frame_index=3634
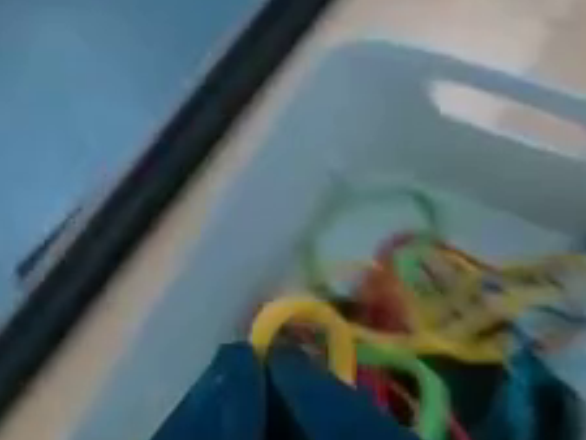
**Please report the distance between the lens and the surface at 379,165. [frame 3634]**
Approximately 14.0 inches

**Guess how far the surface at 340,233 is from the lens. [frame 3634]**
Approximately 14.1 inches

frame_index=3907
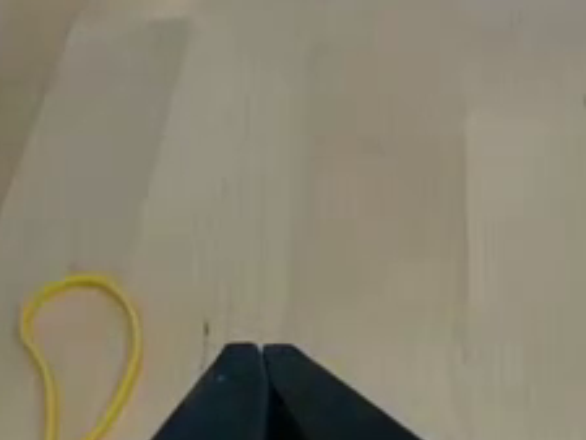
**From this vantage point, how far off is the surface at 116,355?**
Approximately 8.6 inches

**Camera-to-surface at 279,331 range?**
Approximately 8.6 inches

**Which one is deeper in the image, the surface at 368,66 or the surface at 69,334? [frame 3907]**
The surface at 368,66

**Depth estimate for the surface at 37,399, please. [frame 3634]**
Approximately 13.7 inches

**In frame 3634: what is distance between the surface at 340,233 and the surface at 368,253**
Approximately 0.6 inches

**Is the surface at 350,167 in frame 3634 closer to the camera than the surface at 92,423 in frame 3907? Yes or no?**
No

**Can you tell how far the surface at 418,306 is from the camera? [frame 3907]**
Approximately 8.7 inches

